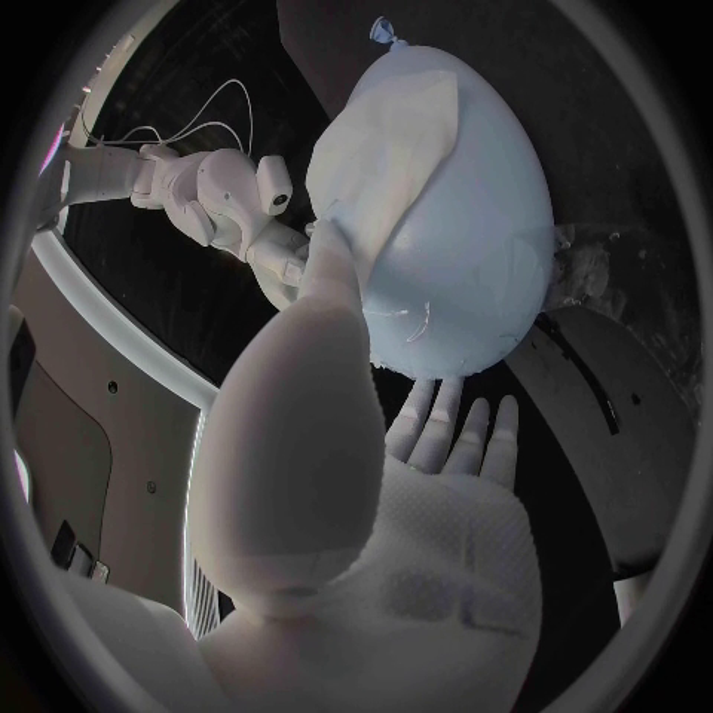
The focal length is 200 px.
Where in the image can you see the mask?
(373, 165)

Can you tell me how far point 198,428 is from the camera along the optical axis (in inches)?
43.78

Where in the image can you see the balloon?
[476, 253]
